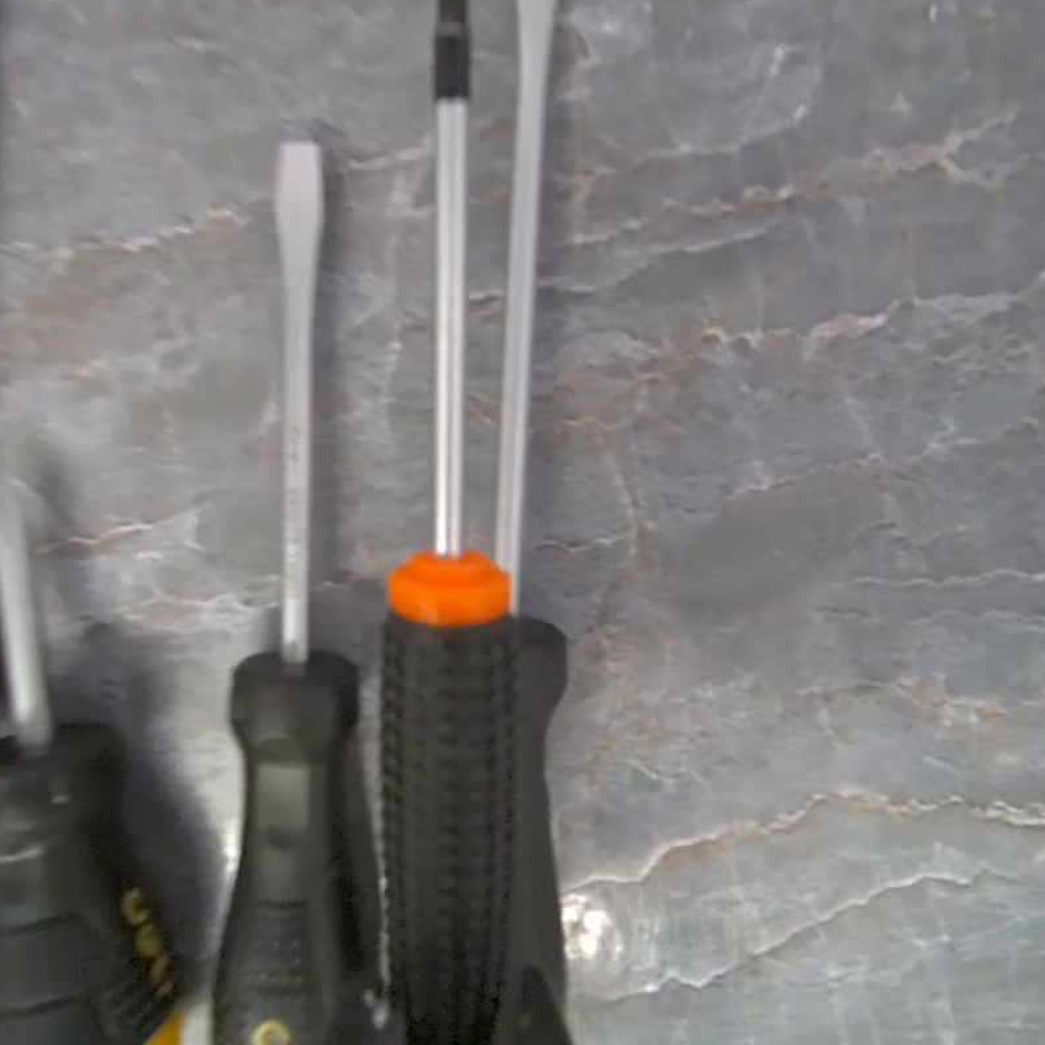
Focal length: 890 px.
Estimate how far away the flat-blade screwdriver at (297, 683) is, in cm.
13.5
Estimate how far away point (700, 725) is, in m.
0.151
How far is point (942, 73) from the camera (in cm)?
13.6
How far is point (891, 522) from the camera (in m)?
0.146
